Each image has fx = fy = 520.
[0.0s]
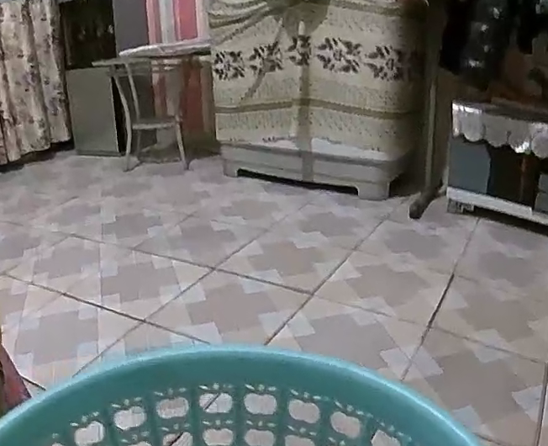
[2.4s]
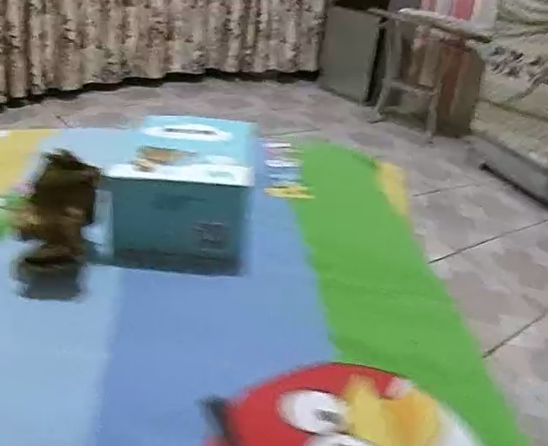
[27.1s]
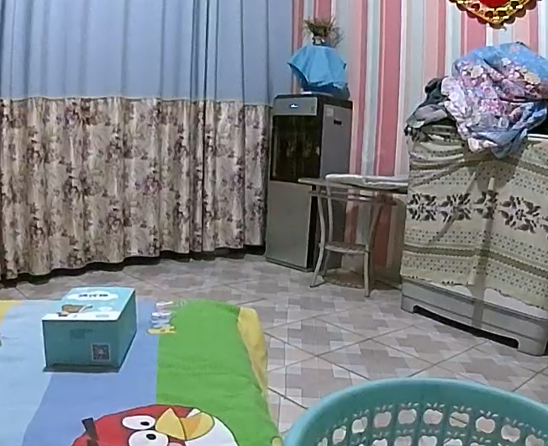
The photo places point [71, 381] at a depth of 0.40 m.
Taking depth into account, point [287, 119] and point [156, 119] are 0.77 m apart.
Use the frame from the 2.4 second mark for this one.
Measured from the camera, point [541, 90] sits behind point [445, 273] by 0.50 m.
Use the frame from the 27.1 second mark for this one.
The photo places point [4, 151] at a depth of 2.32 m.
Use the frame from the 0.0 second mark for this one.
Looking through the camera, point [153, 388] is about 0.25 m away.
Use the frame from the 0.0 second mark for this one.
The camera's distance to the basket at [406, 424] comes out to 0.23 m.
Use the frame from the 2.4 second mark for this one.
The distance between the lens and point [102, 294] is 0.24 m.
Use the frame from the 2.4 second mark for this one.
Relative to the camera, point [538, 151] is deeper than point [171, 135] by 1.53 m.
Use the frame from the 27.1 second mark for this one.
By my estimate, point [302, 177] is 3.08 m from the camera.
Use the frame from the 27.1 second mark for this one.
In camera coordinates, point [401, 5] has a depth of 2.79 m.
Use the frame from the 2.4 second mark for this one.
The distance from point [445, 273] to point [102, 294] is 1.17 m.
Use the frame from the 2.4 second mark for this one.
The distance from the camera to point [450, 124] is 2.50 m.
